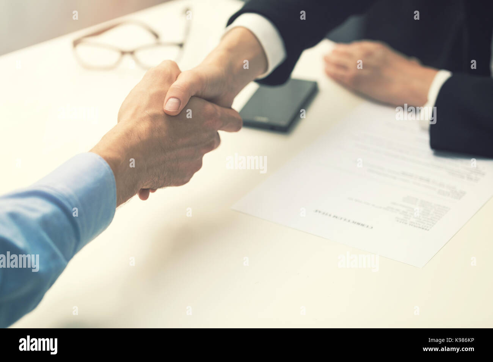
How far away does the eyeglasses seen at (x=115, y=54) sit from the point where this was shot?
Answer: 0.849 metres
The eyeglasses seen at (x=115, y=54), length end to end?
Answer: 0.135 metres
